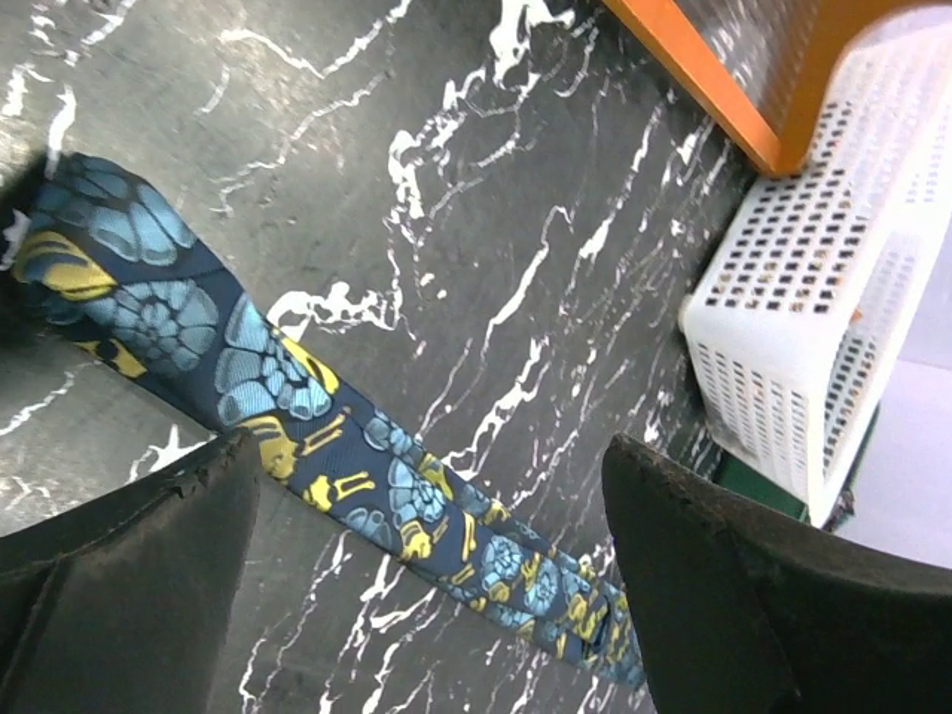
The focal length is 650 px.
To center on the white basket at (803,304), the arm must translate right.
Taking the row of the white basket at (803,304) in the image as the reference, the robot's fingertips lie below it.
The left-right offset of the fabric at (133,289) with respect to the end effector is 0.063 metres to the left.
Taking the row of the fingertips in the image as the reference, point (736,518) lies below it.
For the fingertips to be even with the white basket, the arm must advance 0.188 metres.
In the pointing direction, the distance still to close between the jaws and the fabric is 0.018 metres.
